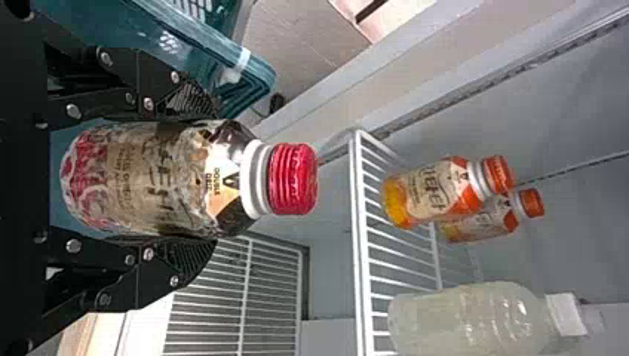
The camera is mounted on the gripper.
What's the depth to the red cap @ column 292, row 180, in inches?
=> 6.4 in.
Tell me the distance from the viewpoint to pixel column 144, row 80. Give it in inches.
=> 5.0 in.
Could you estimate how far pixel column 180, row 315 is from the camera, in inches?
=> 24.1 in.
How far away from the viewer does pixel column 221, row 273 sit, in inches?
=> 27.5 in.
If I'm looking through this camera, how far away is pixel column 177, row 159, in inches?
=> 6.1 in.
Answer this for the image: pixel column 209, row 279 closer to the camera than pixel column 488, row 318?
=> No.
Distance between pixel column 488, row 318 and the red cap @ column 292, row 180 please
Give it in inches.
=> 8.5 in.
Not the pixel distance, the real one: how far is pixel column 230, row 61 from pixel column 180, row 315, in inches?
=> 23.3 in.
